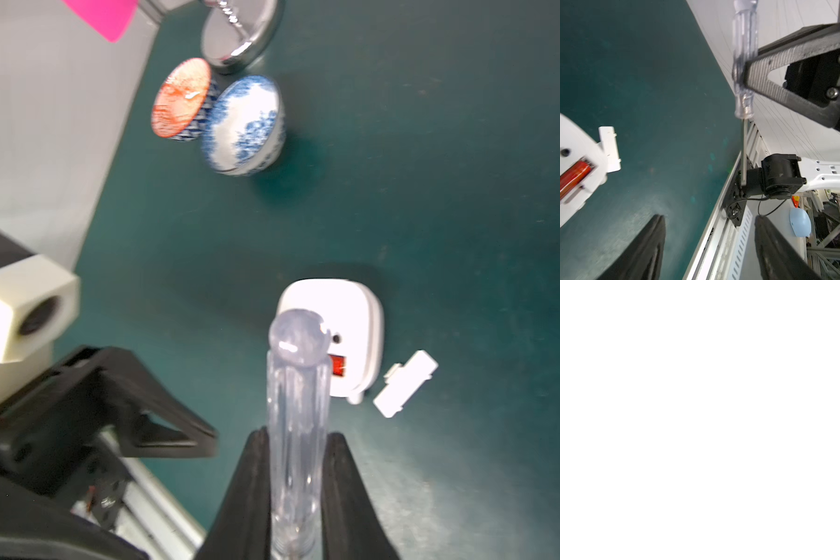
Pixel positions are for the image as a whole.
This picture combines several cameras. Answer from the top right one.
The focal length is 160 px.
What direction, left or right, puts the gripper in line with the cover @ (610, 147)?
=> Left.
